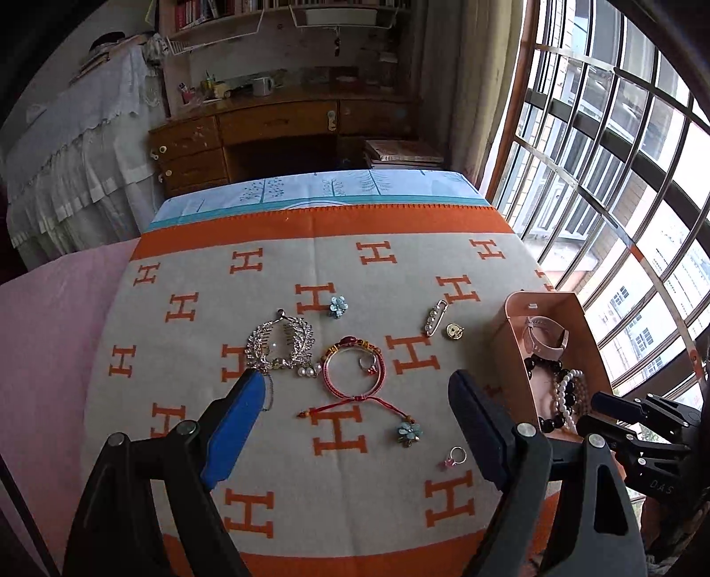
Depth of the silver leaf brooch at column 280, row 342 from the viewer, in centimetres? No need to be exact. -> approximately 27 centimetres
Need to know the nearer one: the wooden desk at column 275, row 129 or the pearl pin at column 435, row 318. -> the pearl pin
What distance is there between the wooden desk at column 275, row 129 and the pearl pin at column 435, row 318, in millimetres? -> approximately 1028 millimetres
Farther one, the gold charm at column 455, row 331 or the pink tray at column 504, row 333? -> the gold charm
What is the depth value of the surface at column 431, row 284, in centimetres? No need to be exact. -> approximately 33 centimetres
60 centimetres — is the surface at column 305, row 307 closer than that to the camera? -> yes
